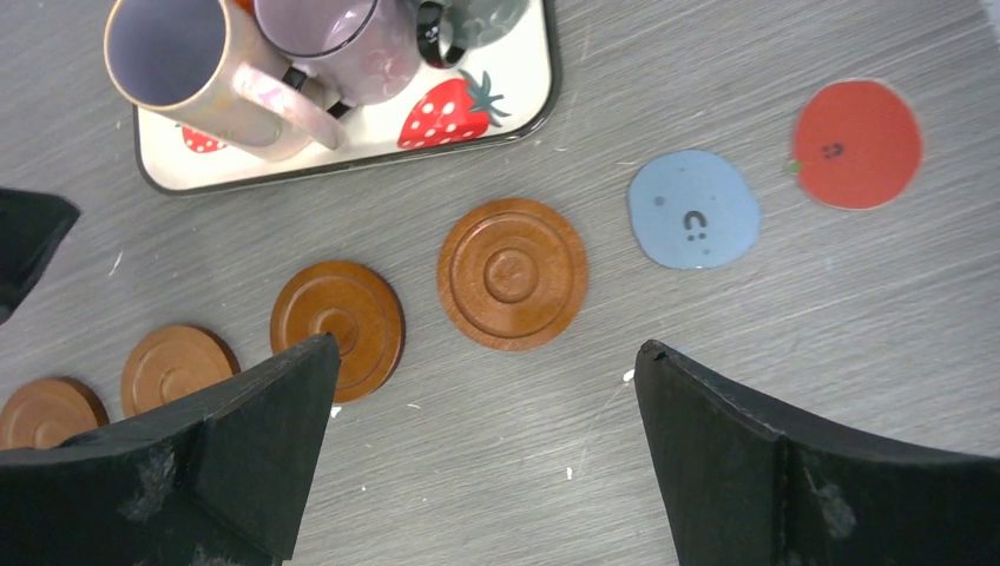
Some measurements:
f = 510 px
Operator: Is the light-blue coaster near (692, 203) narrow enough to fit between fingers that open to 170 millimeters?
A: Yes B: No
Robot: A
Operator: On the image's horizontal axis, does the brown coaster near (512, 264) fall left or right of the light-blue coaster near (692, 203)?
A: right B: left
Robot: B
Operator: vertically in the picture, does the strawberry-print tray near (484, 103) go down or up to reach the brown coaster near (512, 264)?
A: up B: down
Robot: B
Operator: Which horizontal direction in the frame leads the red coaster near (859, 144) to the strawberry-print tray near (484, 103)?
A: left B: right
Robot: A
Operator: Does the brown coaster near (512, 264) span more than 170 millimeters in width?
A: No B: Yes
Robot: A
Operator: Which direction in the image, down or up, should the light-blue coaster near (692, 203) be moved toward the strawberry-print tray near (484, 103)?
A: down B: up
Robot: B
